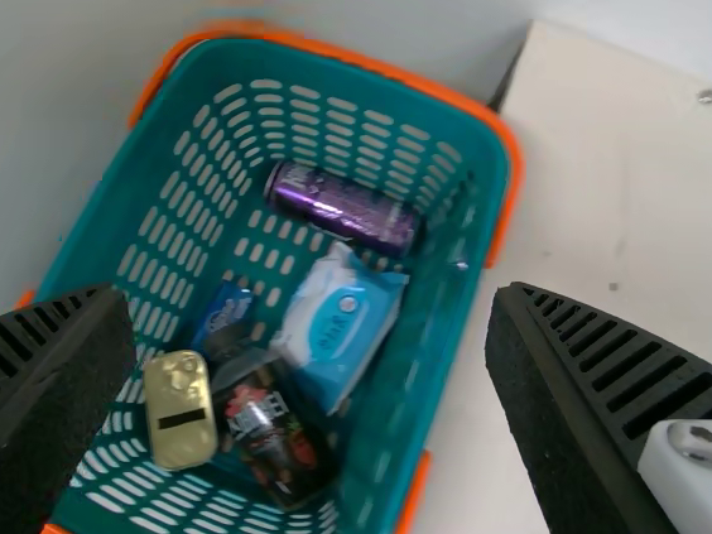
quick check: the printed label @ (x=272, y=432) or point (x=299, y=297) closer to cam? The printed label @ (x=272, y=432), I think.
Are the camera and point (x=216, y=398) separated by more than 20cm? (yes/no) Yes.
